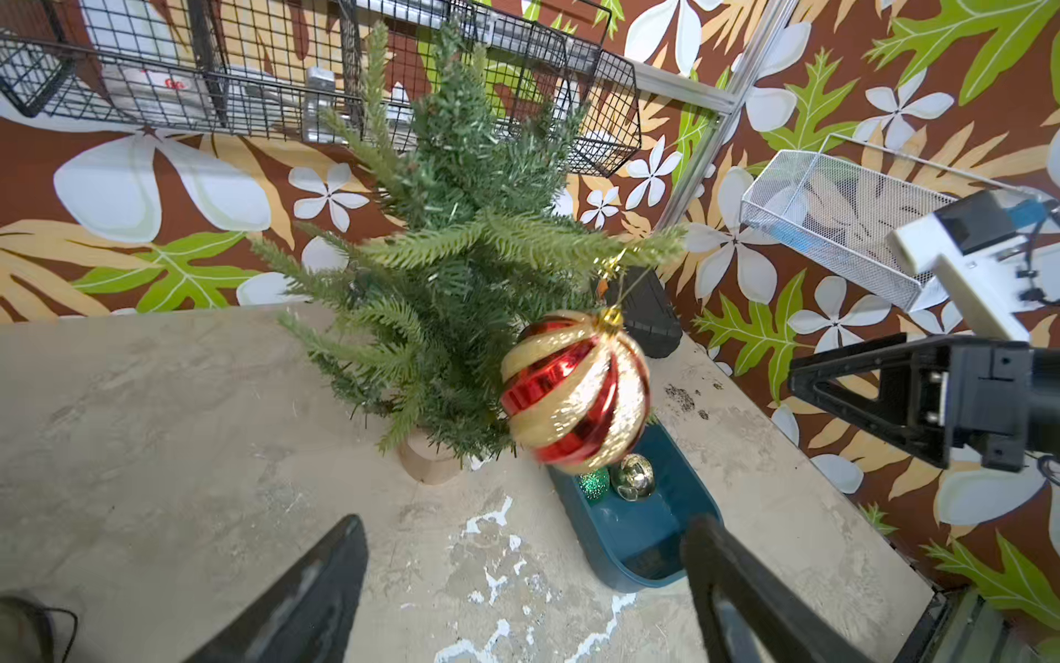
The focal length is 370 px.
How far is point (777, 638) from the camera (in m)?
0.063
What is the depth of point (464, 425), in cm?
24.9
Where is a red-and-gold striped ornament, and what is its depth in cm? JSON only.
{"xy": [572, 390], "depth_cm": 15.6}
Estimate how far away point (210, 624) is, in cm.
30.0
